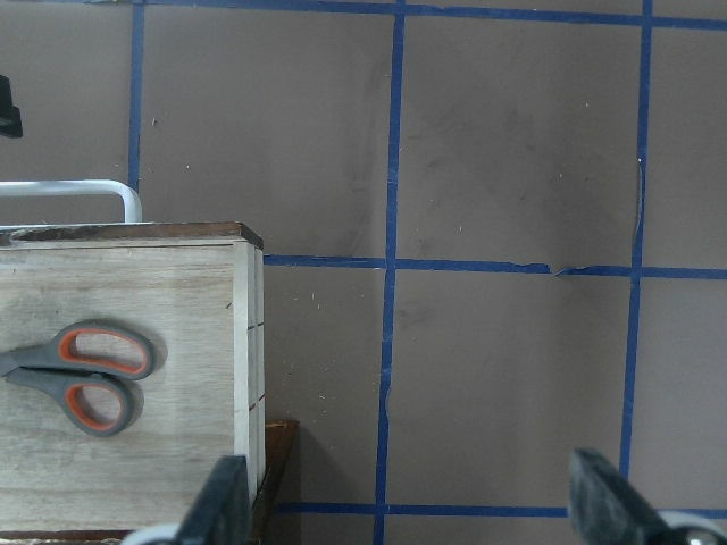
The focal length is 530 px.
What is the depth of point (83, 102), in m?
0.487
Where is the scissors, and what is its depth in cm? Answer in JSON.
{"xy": [53, 368], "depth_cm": 37.1}
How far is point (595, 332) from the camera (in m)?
0.510
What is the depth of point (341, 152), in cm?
49.6
